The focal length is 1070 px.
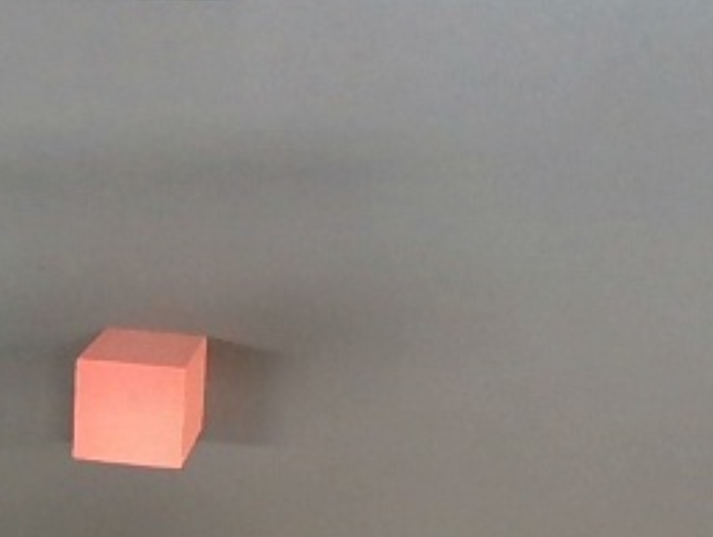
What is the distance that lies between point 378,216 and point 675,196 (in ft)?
0.579

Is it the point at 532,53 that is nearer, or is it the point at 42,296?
the point at 532,53

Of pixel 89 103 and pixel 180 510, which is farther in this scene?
pixel 180 510

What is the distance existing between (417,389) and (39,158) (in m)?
0.265

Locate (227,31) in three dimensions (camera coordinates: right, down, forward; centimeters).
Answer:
(-7.4, -13.7, 61.2)

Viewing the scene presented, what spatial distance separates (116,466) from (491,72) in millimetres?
338

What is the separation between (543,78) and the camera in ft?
1.989

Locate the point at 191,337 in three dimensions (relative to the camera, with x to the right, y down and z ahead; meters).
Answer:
(-0.099, 0.041, 0.660)

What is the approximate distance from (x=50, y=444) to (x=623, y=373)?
359 mm

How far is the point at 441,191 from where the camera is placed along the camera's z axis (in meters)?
0.628

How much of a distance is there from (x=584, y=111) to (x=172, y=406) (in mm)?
289

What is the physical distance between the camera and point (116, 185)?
0.641 meters

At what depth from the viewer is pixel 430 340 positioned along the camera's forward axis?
653 mm

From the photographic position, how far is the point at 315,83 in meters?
0.617

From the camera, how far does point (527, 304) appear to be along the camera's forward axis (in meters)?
0.643

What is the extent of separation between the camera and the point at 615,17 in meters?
0.594

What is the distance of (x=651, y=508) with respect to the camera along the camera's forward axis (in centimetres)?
67.2

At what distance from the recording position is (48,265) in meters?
0.657

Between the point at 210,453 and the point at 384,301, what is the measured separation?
0.148 m

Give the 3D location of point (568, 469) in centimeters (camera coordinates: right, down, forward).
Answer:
(13.3, 12.5, 66.9)
